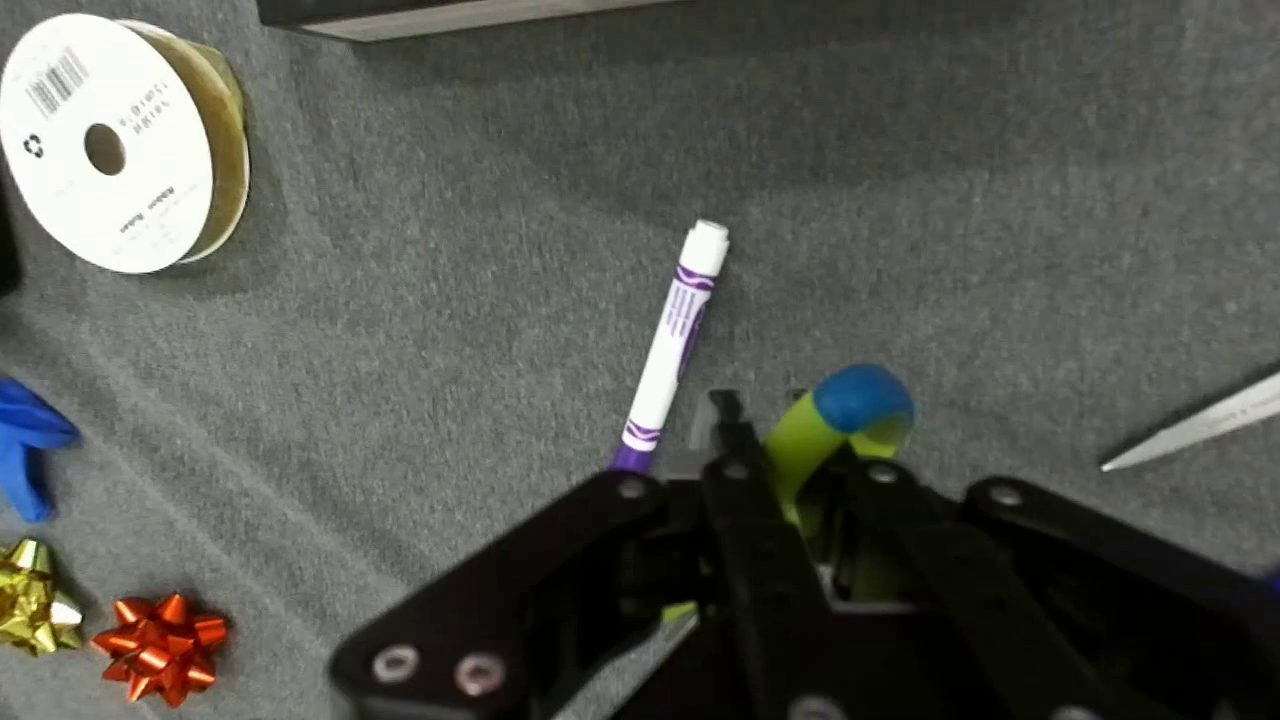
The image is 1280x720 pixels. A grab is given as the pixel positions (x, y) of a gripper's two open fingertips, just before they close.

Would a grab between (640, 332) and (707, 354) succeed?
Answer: Yes

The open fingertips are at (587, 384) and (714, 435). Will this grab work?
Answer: Yes

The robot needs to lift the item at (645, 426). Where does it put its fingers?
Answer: [[628, 331], [716, 362]]

